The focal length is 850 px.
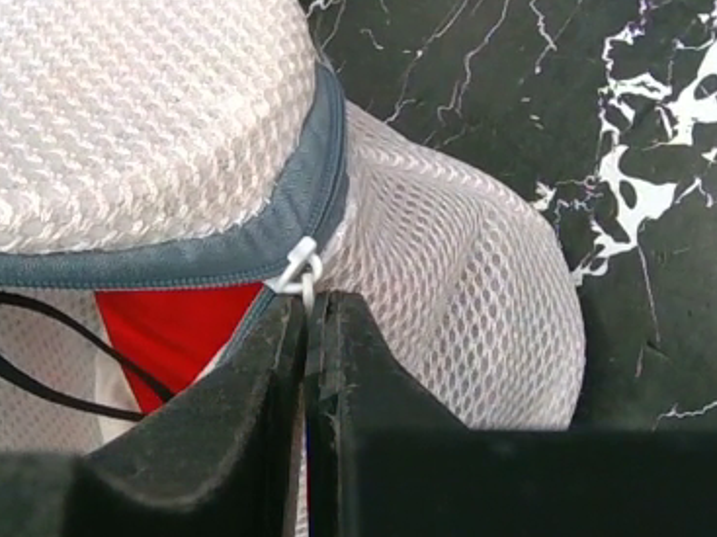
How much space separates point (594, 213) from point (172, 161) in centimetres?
18.5

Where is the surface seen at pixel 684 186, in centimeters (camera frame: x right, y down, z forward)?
(10.5, -2.7, 27.2)

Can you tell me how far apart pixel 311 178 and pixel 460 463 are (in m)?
0.12

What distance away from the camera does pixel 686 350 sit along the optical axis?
26.7 centimetres

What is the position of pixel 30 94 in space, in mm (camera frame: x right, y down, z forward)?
(-54, -29, 137)

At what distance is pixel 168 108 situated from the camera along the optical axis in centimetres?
14.1

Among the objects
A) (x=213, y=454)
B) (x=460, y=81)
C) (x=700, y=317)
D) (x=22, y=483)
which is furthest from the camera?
(x=460, y=81)

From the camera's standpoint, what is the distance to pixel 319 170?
15.0cm

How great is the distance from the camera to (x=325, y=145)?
0.15 meters

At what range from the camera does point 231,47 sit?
0.16 m

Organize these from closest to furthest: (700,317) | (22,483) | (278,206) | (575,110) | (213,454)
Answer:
(22,483)
(213,454)
(278,206)
(700,317)
(575,110)

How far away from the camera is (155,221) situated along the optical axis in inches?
5.19

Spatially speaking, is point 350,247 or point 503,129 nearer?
point 350,247

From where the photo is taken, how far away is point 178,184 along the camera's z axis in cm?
13.3

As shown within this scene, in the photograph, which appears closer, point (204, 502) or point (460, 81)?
point (204, 502)

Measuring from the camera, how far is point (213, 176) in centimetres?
13.7

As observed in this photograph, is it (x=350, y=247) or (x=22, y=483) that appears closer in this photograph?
(x=22, y=483)

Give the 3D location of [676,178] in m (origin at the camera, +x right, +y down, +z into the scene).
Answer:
(0.103, -0.029, 0.273)

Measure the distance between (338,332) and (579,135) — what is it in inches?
7.74

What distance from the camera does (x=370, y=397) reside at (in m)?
0.09

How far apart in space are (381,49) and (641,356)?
151 millimetres

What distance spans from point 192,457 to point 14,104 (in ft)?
0.27
